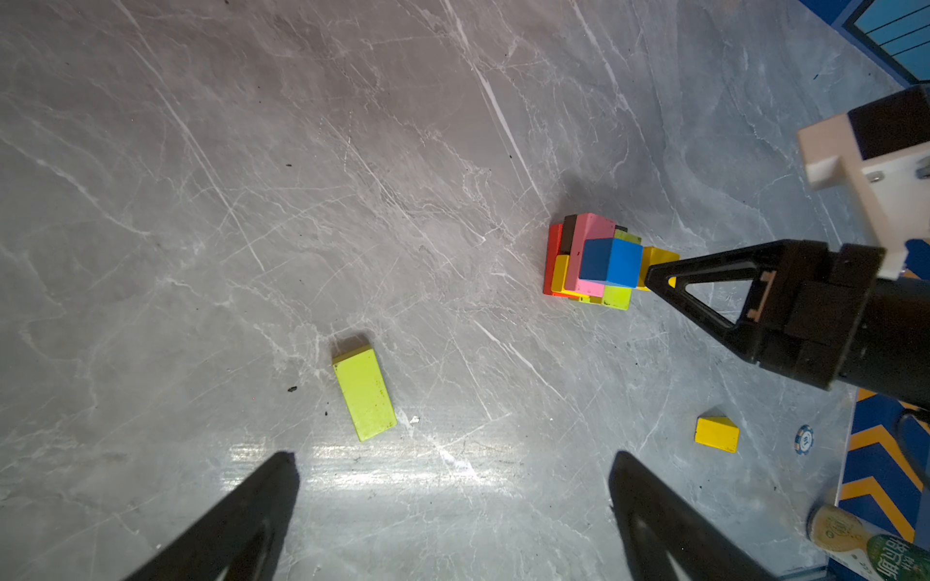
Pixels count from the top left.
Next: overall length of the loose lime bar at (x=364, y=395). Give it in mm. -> Looks like 63 mm.
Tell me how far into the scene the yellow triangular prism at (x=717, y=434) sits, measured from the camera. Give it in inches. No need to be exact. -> Somewhere near 15 in.
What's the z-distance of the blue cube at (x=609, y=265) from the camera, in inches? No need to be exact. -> Its depth is about 9 in.
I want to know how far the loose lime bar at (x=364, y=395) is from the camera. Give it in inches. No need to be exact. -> The camera is 10 in from the loose lime bar at (x=364, y=395).
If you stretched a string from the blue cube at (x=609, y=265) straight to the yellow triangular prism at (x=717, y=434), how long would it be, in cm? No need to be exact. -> Best guess: 30 cm.
